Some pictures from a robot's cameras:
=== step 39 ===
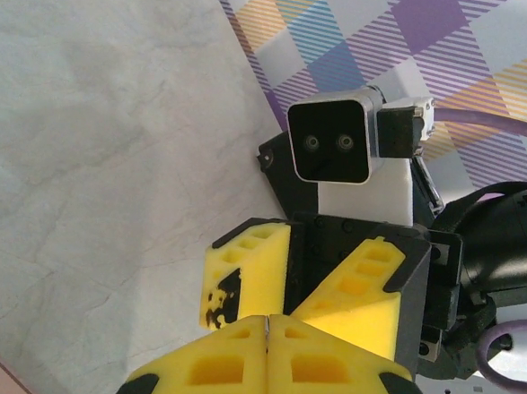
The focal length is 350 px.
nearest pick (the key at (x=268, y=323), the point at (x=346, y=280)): The key at (x=268, y=323).
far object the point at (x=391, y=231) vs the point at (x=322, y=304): The point at (x=391, y=231).
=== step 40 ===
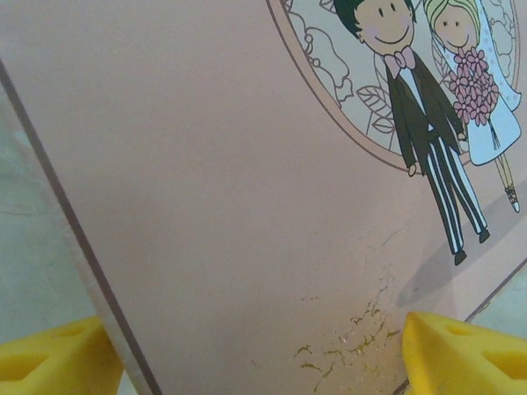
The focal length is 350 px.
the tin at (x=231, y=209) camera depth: 7.9 cm.
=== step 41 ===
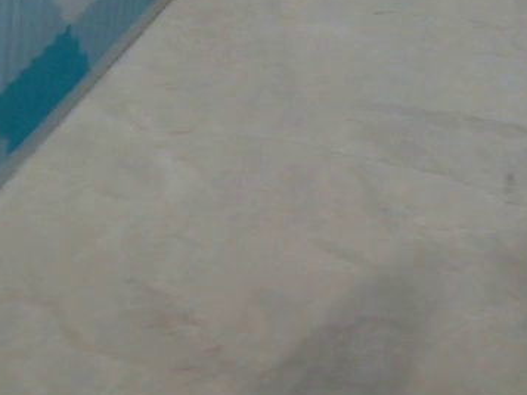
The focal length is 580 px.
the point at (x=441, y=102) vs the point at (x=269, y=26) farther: The point at (x=269, y=26).
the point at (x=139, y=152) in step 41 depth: 28.3 cm.
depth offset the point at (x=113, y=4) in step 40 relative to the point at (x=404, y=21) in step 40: -3.7 cm.
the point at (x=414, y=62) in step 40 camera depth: 10.9 cm.
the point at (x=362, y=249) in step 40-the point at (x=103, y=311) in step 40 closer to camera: The point at (x=103, y=311) in step 40.
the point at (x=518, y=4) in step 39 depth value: 50.8 cm.
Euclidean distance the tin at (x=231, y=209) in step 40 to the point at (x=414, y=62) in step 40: 7.7 cm.
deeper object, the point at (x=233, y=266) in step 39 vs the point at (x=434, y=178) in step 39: The point at (x=434, y=178) in step 39.
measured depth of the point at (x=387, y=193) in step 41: 23.3 cm.
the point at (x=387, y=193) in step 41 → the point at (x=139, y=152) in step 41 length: 12.1 cm.
